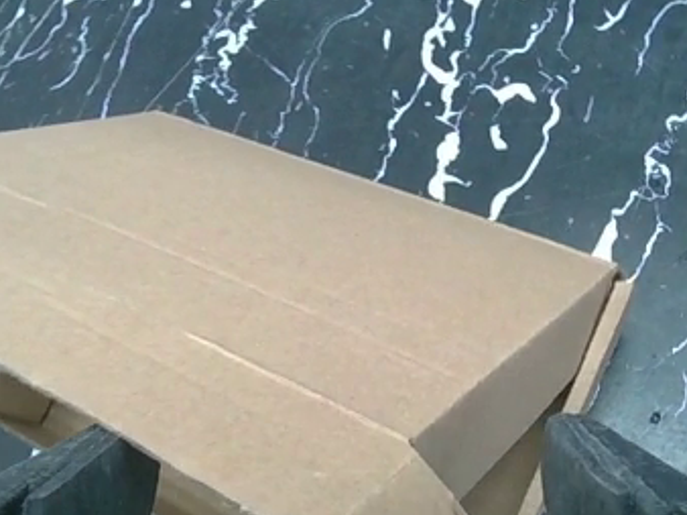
<question>The spot at pixel (x=311, y=422) and the lid near (x=183, y=316): which is further from the camera?</question>
<answer>The lid near (x=183, y=316) is more distant.</answer>
<question>The spot at pixel (x=285, y=104) and the spot at pixel (x=405, y=467): which is further from the camera?</question>
<answer>The spot at pixel (x=285, y=104) is more distant.</answer>
<question>The spot at pixel (x=102, y=190) and the spot at pixel (x=421, y=473): which is further from the camera?</question>
<answer>The spot at pixel (x=102, y=190) is more distant.</answer>
